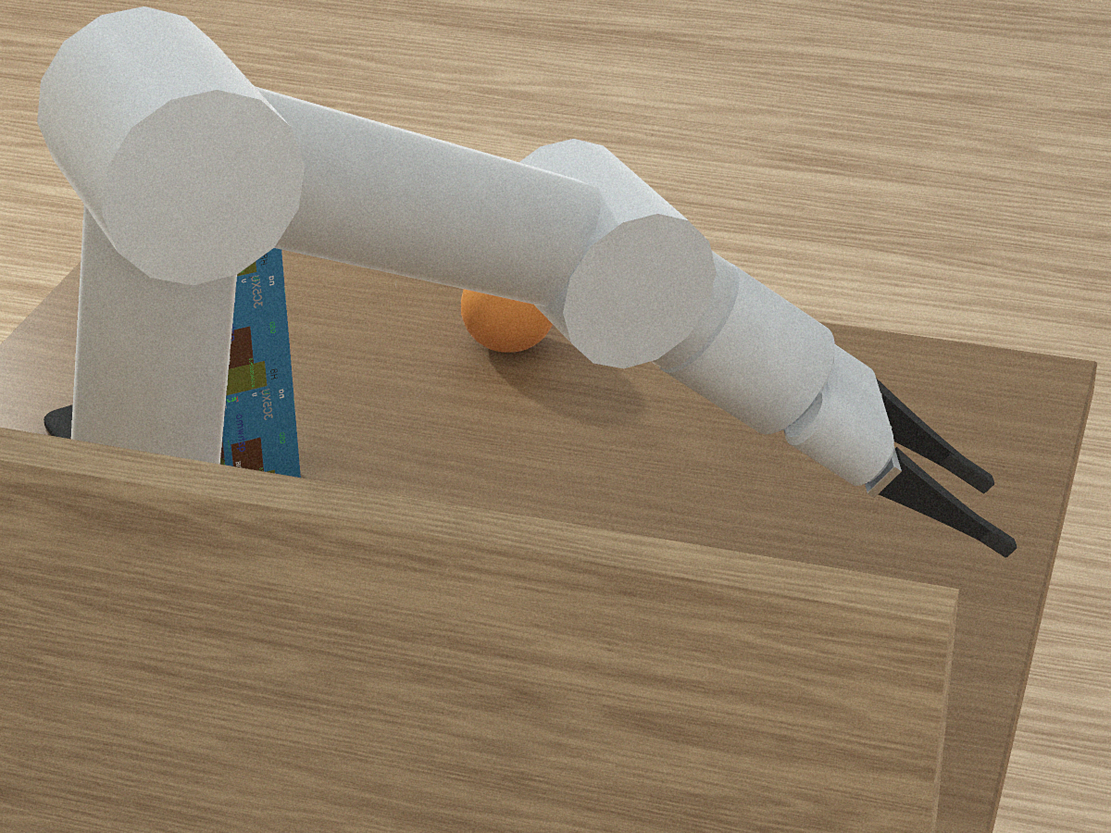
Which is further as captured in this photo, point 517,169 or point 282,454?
point 282,454

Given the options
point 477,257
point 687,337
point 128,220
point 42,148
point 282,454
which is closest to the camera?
point 128,220

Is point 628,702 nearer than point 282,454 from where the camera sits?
Yes

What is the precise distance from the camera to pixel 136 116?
1.044 m

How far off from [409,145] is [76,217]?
275.0 cm

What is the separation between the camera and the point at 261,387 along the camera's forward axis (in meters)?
1.620

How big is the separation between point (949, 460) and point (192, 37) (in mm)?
596

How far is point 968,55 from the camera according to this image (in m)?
4.330

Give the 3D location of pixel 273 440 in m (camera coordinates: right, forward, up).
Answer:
(-0.191, 1.646, -0.016)

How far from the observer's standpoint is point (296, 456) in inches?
65.38

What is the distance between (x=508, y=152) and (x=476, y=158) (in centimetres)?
280.4

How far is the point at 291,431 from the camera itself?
5.408ft

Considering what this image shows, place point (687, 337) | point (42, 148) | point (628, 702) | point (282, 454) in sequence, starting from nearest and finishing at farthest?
point (628, 702), point (687, 337), point (282, 454), point (42, 148)

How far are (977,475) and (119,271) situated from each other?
2.023ft

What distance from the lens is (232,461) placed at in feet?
5.383

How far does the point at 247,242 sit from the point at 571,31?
340.6cm

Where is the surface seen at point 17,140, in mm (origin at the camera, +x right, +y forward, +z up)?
(-908, 4089, 466)

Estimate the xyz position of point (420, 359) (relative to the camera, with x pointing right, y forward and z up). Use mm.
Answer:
(-100, 1806, 42)

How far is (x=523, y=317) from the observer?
5.818ft

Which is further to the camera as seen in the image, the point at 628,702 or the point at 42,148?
the point at 42,148

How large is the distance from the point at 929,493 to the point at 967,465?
0.283 feet

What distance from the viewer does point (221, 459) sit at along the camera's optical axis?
167.2 centimetres

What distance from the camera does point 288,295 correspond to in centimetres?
188.8
